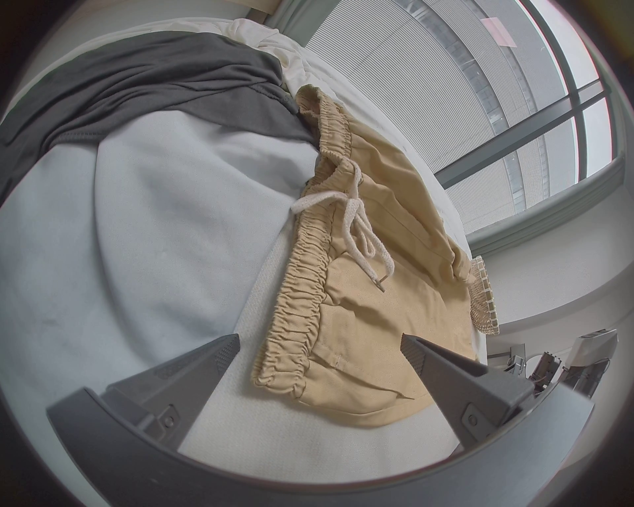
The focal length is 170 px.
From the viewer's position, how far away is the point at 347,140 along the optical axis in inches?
5.44

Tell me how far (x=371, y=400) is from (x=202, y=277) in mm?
137

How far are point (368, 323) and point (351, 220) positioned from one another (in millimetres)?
85

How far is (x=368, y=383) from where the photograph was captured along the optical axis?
0.10m

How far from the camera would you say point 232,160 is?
0.307ft

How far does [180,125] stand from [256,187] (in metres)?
0.06

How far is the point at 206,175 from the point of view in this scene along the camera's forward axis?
77 mm

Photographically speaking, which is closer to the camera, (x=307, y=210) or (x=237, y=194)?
(x=237, y=194)

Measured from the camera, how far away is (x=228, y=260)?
0.08 m

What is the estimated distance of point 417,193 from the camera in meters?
0.15

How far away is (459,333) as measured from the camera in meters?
0.28

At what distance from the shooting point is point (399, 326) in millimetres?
164

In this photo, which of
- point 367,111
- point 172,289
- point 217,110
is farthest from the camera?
point 367,111

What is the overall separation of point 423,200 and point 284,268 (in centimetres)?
15.5

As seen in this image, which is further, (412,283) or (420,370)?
(412,283)

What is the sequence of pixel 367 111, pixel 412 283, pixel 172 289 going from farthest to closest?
pixel 367 111
pixel 412 283
pixel 172 289

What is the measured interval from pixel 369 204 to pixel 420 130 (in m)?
1.29

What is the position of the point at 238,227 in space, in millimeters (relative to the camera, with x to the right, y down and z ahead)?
(-43, -15, 89)

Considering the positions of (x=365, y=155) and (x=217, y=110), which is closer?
(x=217, y=110)

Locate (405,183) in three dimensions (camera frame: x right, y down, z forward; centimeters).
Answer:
(8.9, -7.1, 15.1)

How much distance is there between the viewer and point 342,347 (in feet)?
0.34

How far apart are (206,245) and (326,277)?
0.08 m

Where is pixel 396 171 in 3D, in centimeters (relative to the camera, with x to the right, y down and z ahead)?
(7.7, -8.0, 14.7)
